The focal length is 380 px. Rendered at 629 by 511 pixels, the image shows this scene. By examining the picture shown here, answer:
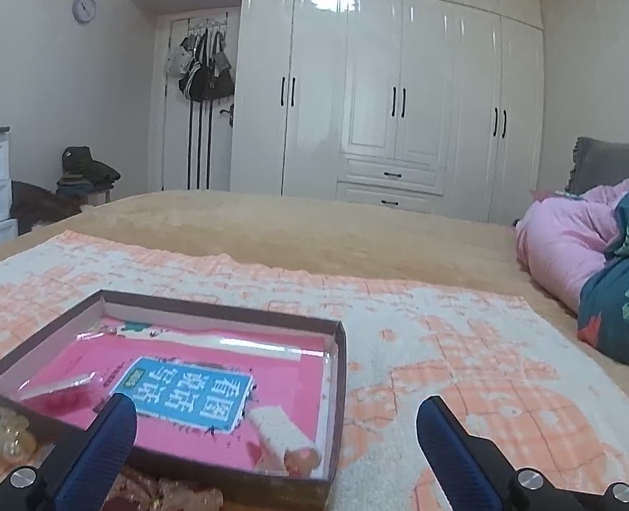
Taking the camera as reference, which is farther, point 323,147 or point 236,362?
point 323,147

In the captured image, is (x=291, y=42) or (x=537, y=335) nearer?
(x=537, y=335)

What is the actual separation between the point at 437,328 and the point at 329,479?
13.61 inches

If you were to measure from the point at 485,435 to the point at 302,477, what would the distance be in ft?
0.623

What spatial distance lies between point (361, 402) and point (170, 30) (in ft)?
12.359

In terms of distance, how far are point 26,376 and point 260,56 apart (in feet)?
9.112

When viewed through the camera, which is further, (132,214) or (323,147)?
(323,147)

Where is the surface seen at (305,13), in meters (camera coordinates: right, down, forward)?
(-0.015, -1.841, 2.412)

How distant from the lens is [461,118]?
2.532 metres

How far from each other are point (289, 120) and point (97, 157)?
1.497m

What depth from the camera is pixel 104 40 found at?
2230 millimetres

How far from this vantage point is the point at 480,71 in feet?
7.934

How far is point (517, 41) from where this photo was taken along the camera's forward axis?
231.0cm

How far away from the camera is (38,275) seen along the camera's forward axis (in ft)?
1.699

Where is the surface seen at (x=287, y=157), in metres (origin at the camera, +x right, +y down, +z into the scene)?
(-0.188, -0.727, 2.710)

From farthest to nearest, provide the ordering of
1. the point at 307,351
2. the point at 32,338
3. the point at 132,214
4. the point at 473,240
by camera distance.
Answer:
1. the point at 473,240
2. the point at 132,214
3. the point at 307,351
4. the point at 32,338

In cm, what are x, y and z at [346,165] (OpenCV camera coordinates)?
(24.3, -66.2, 269.8)

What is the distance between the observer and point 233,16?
2.854m

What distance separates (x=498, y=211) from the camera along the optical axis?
267.1cm

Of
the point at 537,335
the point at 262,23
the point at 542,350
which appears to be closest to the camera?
the point at 542,350

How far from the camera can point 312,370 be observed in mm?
373

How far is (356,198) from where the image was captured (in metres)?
2.750

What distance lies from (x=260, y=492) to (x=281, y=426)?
0.051 meters
